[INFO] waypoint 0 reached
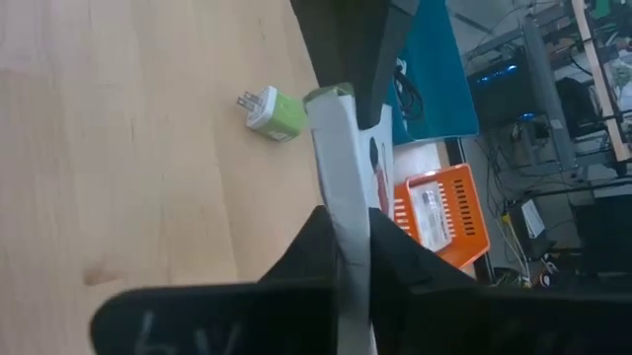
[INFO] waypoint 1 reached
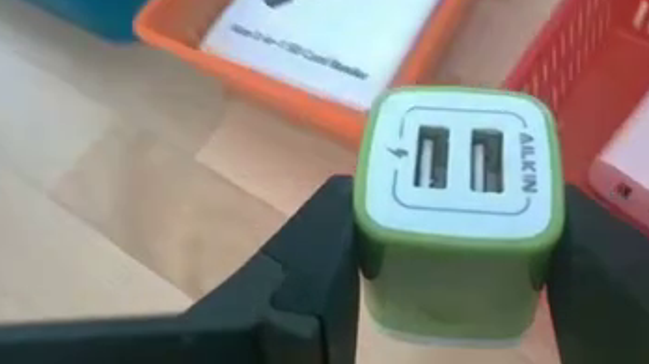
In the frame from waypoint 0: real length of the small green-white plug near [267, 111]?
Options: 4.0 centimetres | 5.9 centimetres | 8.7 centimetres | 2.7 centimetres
5.9 centimetres
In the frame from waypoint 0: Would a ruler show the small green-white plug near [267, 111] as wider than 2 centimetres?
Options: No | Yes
Yes
